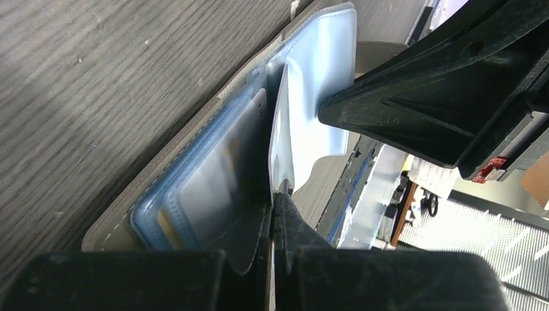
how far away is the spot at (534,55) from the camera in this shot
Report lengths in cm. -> Around 13.3 cm.
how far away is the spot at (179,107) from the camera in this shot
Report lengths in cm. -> Around 10.0 cm.
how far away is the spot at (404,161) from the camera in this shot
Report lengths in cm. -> Around 89.5 cm.
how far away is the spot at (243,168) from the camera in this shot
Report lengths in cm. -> Around 13.5 cm.
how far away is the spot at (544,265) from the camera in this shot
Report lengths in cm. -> Around 337.0 cm.
